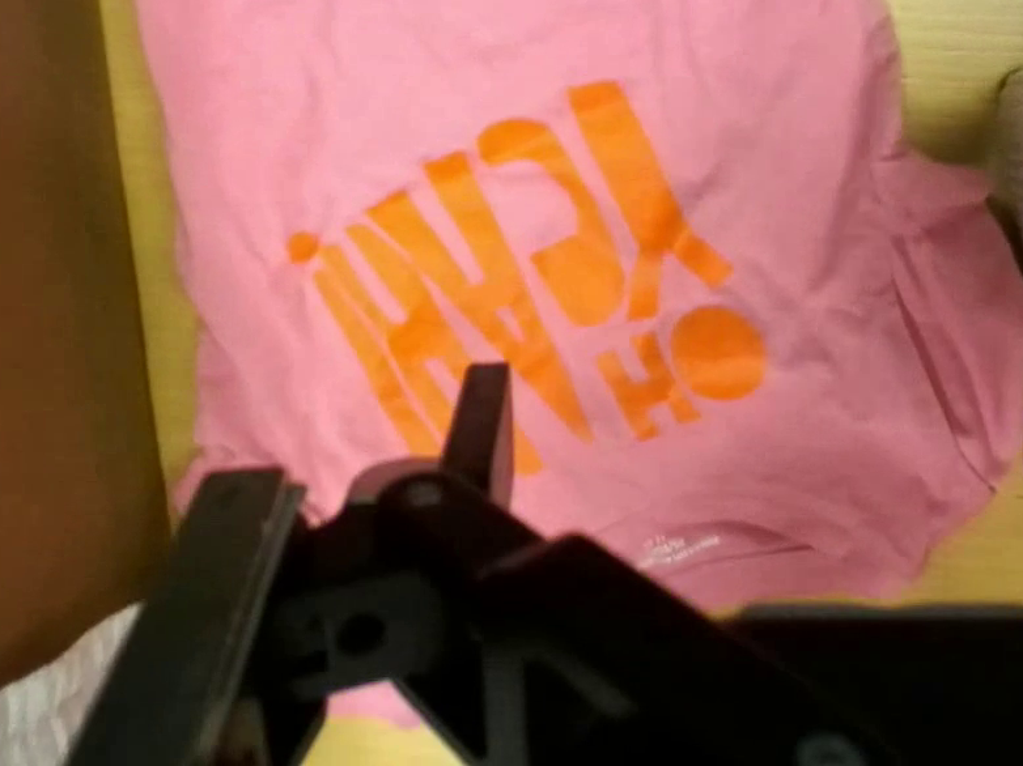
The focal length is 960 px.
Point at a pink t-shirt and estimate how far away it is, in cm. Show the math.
Pixel: (523, 51)
Opposite edges: (182, 215), (987, 215)
Size in the image = 987 - 182 = 805 px
True size: about 29.6 cm
Depth = focal length * true size / size in the image = 960 * 29.6 / 805 = 35.3 cm
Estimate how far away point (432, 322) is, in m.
0.37
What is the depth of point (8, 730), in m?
0.28
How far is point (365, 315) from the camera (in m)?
0.37
